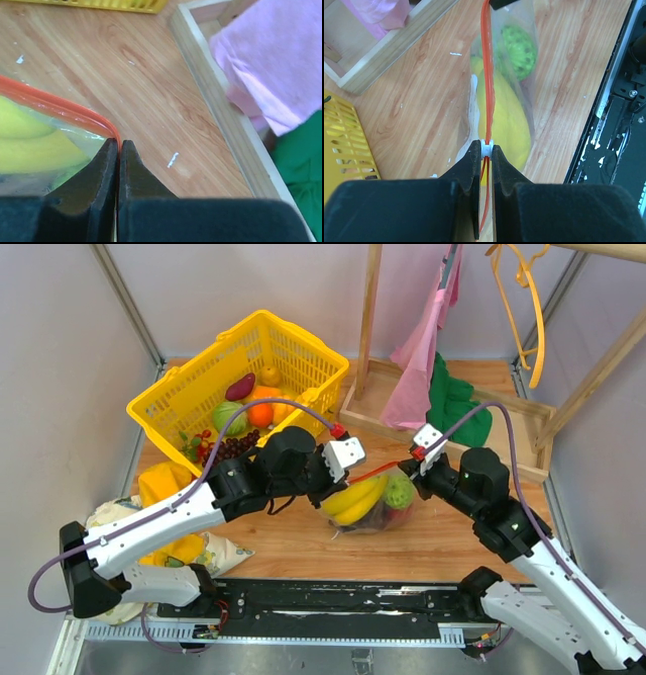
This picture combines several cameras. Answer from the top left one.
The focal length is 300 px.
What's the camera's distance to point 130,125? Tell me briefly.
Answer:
16.2 inches, roughly.
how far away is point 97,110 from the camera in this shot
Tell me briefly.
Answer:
15.9 inches from the camera.
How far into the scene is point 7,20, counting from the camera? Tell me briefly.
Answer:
Somewhere near 16.0 inches.
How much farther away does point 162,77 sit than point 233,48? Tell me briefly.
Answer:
Around 8.2 inches, I think.
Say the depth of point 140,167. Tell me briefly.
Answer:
The depth is 4.1 inches.
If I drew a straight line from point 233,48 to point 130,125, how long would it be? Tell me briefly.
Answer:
Roughly 8.1 inches.
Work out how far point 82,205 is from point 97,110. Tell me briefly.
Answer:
It comes to 13.5 inches.
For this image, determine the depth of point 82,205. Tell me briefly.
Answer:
It's about 2.7 inches away.
